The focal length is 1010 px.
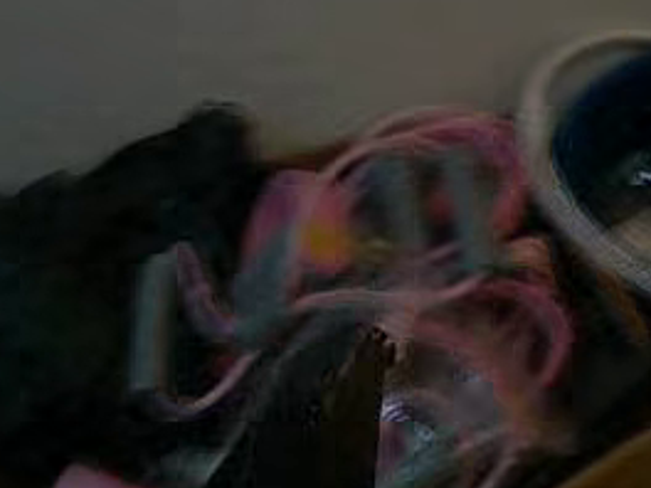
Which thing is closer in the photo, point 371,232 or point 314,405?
point 314,405

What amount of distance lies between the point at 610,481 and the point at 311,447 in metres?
0.580

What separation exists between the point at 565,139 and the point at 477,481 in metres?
0.313

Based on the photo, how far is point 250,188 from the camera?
2.734ft

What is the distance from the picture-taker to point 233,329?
0.709m

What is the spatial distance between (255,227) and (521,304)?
203mm

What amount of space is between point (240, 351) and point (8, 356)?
178mm

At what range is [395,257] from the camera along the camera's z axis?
0.711 meters

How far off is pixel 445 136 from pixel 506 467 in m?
0.259

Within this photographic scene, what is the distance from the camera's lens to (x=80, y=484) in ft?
2.252

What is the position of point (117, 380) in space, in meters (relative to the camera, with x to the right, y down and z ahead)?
(-0.142, 0.096, 0.747)

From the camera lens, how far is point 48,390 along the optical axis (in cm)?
75.9

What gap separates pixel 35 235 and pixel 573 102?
17.21 inches

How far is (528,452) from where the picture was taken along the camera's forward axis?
622 mm

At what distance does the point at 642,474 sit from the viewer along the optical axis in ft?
2.057

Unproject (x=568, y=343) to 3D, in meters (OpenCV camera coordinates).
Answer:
(0.167, 0.069, 0.685)

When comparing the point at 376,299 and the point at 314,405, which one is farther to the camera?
the point at 376,299

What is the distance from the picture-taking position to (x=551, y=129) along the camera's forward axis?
2.711 feet

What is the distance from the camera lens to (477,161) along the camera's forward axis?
0.735m

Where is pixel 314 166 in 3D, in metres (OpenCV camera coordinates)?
(-0.007, -0.065, 0.864)
